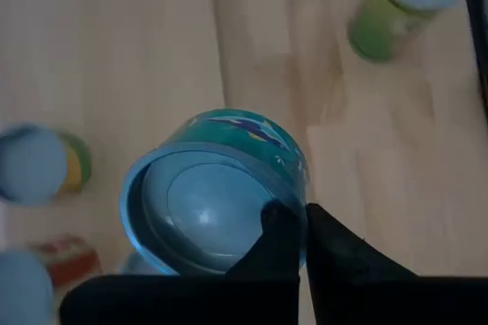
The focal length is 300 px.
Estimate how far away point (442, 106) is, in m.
0.32
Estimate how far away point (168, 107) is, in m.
0.31
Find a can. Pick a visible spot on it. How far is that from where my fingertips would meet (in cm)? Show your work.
Where the fingertips would meet: pixel (306, 221), depth ≈ 11.0 cm
Can: pixel (37, 161), depth ≈ 23.9 cm
Ahead = object depth - fingertip depth = 23.9 - 11.0 = 12.9 cm
Right of the fingertips ≈ -20.4 cm
Down from the fingertips ≈ -2.5 cm
Distance = √(ahead² + right² + down²) = √(12.9² + (-20.4)² + (-2.5)²) = 24.3 cm
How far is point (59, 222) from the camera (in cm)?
29.2
